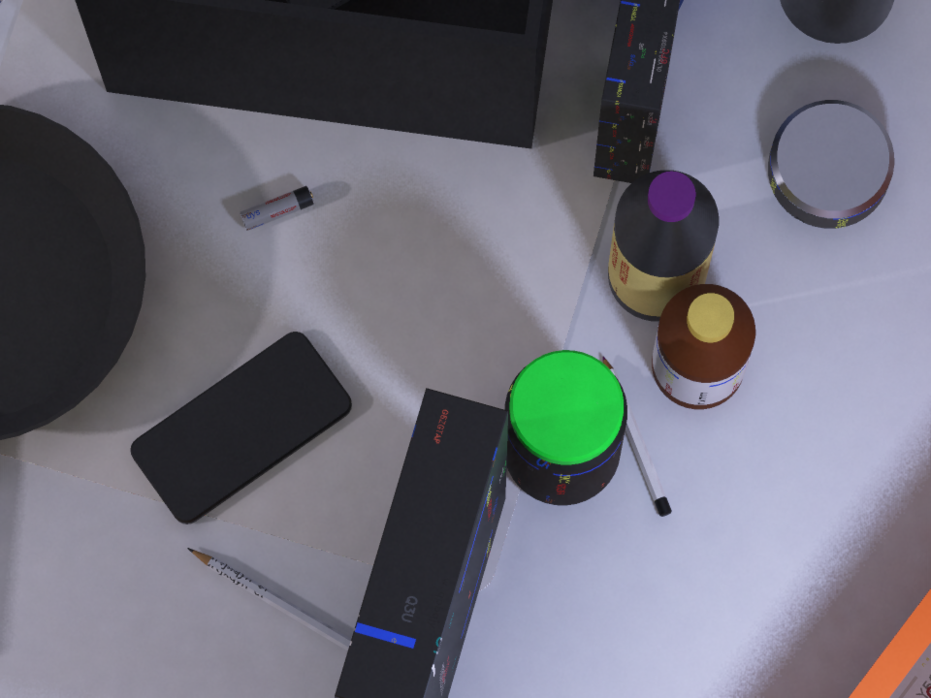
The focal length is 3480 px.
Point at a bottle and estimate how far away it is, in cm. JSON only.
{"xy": [660, 240], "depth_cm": 223.8}
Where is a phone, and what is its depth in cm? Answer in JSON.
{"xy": [240, 428], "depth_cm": 236.8}
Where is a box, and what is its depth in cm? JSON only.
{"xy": [634, 88], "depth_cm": 224.5}
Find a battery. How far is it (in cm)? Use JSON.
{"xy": [276, 207], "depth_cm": 239.8}
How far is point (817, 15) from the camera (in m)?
2.397
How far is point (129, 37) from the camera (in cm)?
230.3
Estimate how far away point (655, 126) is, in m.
2.278
